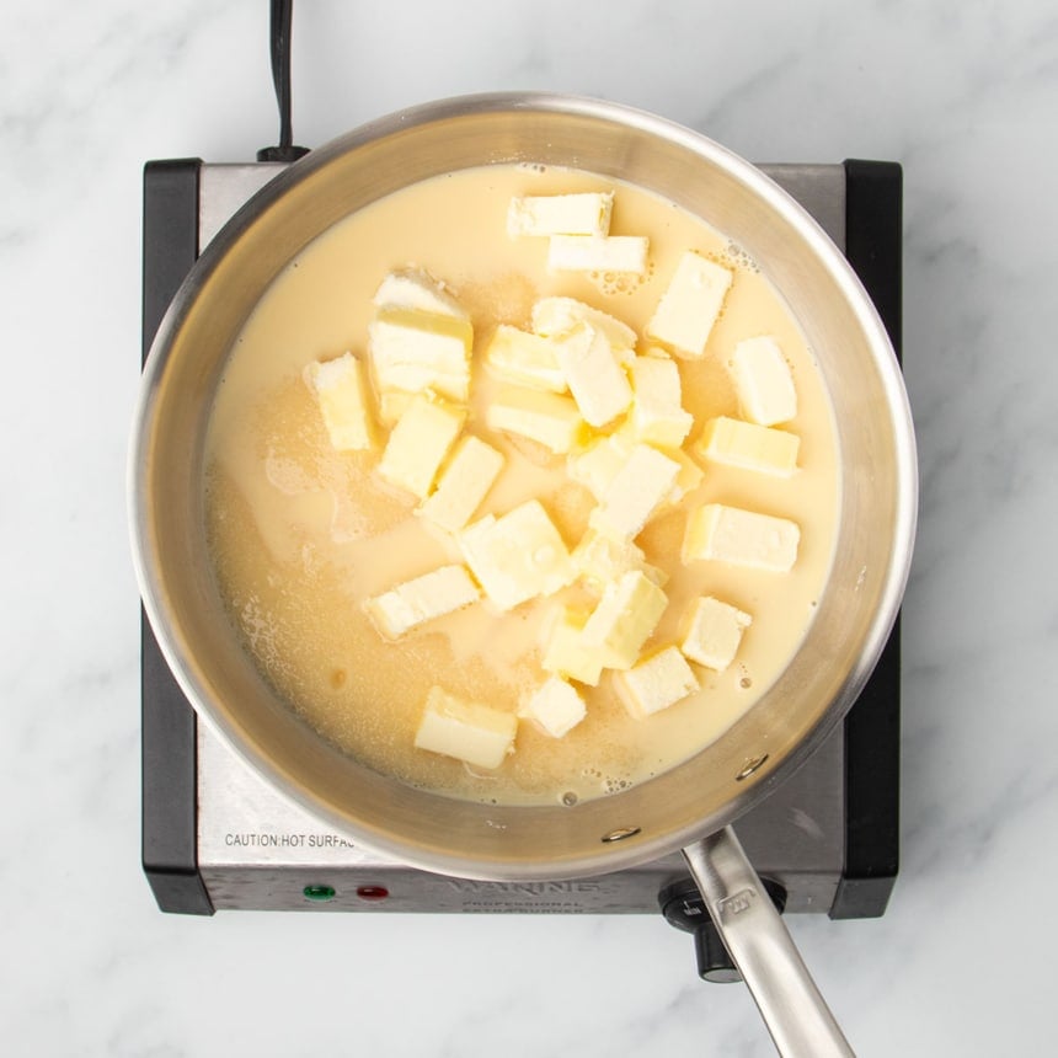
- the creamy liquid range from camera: 633mm
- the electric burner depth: 632mm
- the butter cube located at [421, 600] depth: 624mm
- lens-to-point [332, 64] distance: 699mm
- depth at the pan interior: 640mm
